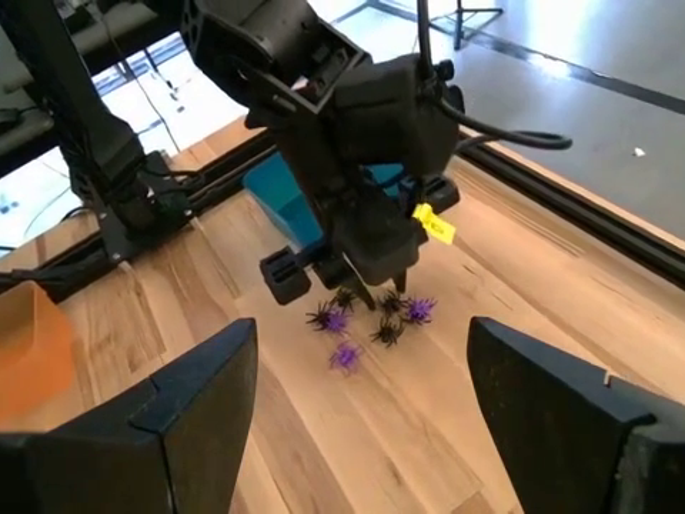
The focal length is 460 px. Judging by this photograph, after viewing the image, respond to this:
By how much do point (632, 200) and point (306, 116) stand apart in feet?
5.216

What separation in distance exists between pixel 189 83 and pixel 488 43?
71.79 inches

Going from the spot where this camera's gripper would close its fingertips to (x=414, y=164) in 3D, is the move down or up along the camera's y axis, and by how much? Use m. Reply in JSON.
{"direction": "up", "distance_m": 0.078}

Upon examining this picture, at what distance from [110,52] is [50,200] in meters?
1.968

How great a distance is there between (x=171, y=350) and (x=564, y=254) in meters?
0.407

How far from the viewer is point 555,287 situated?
0.422m

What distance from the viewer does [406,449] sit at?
0.364 metres

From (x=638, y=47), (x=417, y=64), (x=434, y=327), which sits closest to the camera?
(x=417, y=64)

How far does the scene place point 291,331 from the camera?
46.5cm

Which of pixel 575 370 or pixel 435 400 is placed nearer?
pixel 575 370

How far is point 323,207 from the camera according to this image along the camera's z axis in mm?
359

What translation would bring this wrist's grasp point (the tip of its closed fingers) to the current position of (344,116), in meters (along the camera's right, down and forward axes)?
(-0.005, -0.111, 0.195)

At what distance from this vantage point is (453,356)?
1.325ft

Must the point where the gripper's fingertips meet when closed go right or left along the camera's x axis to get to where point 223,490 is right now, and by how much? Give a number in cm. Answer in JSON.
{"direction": "left", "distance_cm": 2.8}

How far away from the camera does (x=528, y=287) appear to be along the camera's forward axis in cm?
42.8

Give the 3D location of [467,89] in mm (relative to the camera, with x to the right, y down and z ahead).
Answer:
(584, -787, 2188)

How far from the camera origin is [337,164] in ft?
1.108

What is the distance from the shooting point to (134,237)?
1.964 ft

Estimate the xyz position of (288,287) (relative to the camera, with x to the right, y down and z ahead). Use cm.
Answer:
(-4.5, 2.5, 38.4)

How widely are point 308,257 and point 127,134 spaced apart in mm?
293

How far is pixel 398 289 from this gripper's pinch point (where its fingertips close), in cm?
34.9

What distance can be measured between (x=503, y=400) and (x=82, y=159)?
0.542m

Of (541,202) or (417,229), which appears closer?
(417,229)

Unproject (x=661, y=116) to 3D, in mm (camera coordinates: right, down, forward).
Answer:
(1187, -524, 1753)

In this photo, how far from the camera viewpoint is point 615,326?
384mm

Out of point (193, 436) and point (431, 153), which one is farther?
point (431, 153)

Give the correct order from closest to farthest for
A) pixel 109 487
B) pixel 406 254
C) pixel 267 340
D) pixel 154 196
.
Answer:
pixel 109 487
pixel 406 254
pixel 267 340
pixel 154 196
